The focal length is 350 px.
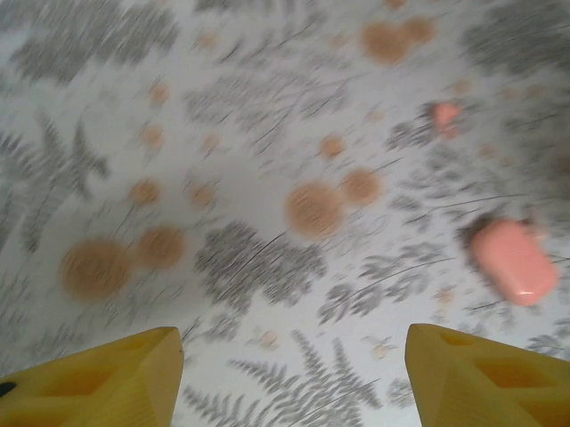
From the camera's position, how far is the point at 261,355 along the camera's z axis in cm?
21.5

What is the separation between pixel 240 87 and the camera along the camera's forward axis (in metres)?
0.27

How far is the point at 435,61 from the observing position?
30.9 centimetres

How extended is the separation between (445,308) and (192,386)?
17.5 cm

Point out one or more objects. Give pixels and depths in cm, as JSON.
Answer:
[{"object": "orange flower", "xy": [445, 114], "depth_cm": 28.1}]

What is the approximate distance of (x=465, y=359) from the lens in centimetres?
6.8

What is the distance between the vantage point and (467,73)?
31.1 cm

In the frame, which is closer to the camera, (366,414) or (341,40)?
(366,414)

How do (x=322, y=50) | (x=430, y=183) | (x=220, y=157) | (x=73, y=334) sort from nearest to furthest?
(x=73, y=334), (x=220, y=157), (x=430, y=183), (x=322, y=50)

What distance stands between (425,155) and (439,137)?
2.3 centimetres

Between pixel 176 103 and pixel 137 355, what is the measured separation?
0.720 ft

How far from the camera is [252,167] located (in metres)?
0.25

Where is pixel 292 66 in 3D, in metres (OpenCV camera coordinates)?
(0.004, -0.121, 0.283)

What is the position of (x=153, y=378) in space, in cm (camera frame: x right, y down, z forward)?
(-3.0, 3.7, 7.7)

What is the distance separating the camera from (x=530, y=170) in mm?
290

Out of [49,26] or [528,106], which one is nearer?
[49,26]

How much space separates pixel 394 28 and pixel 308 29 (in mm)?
81

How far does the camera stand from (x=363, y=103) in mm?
283
